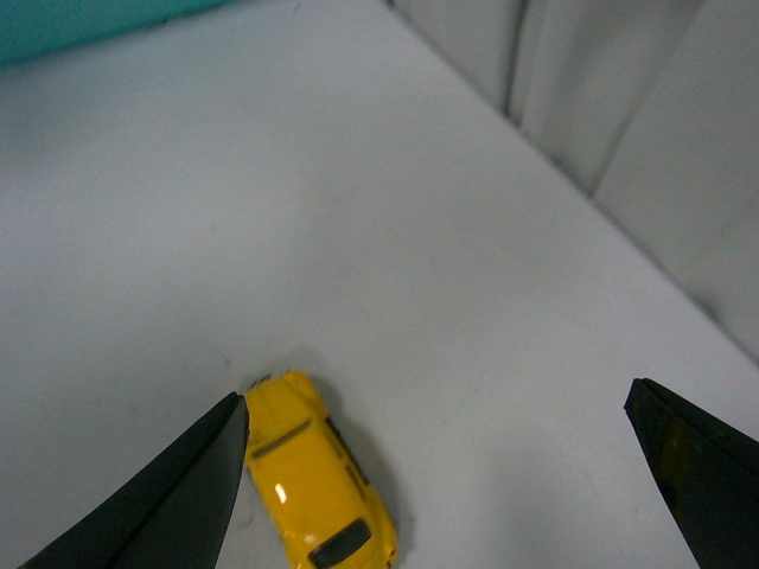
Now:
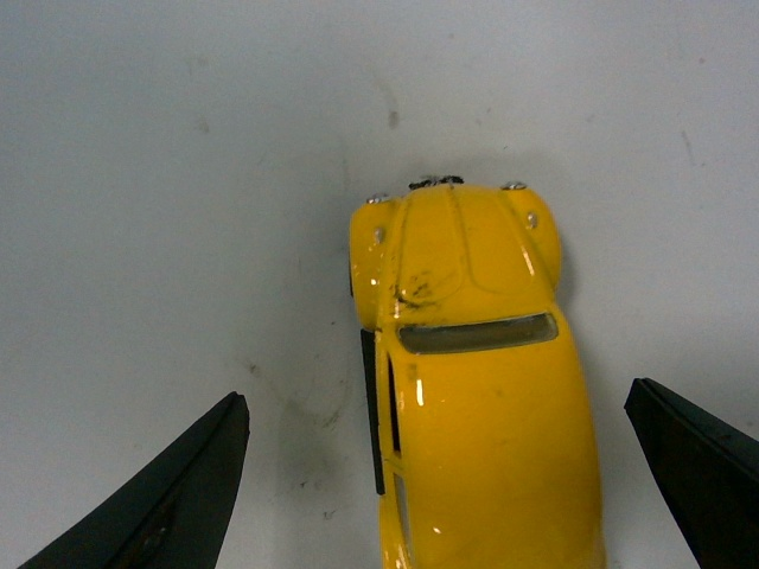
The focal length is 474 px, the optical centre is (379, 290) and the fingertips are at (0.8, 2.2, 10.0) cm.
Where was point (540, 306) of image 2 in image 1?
[307, 416]
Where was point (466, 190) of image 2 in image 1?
[266, 384]
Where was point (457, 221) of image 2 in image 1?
[263, 400]
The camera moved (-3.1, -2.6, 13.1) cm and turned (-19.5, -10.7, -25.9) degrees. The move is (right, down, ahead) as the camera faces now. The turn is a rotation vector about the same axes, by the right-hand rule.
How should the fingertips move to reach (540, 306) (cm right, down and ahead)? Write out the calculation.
In image 1: (307, 416)
Lens distortion: small
With the camera's turn undone = (307, 416) rotated by (19.5, 10.7, 25.9) degrees = (384, 233)
Shift in x = 384 - 540 = -156 px
Pixels from centre = 384 - 379 = 5 px
Depth = (focal length × move right - pixels from centre × move ahead) / shift = (474 × (-3.1) - 5 × 13.1) / (-156) = (-1469.4 - 65.5) / (-156) = -1534.9 / (-156) = 9.8 cm
Right of the camera = (x - centre x) × depth / focal length = (540 - 379) × 9.8 / 474 = 3.3 cm
Down from the camera = (y - centre y) × depth / focal length = (306 - 290) × 9.8 / 474 = 0.3 cm
Offset = (right, down, depth) - fingertips = (3.3, 0.3, 9.8) - (0.8, 2.2, 10.0) = (2.5, -1.9, -0.2) cm
Between the fingers? maybe
